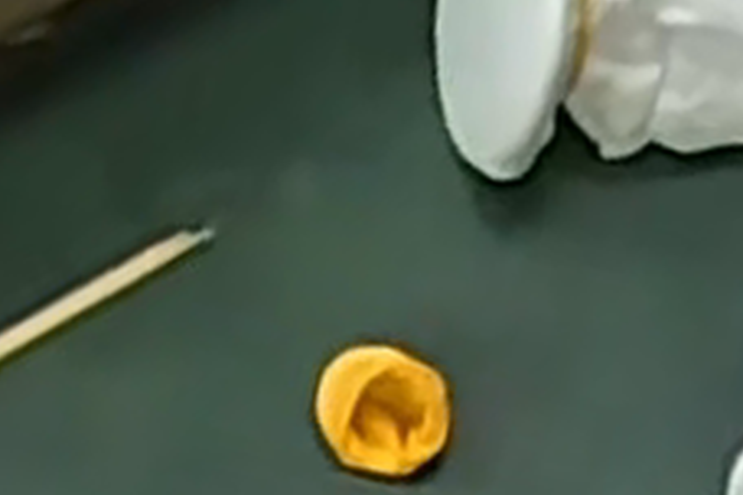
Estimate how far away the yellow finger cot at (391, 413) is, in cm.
35.1
